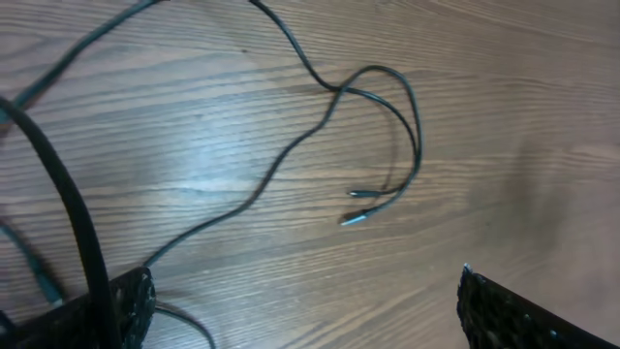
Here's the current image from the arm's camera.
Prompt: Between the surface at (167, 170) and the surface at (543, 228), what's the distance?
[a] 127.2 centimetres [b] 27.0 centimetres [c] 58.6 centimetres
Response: c

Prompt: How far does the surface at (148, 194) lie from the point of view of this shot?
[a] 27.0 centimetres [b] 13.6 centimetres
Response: a

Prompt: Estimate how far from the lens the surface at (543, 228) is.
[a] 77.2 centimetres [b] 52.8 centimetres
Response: b

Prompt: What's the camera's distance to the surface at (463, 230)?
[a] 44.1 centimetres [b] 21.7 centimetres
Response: a

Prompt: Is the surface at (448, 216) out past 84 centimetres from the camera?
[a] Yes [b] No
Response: b

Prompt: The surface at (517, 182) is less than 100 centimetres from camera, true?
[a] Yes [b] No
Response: a

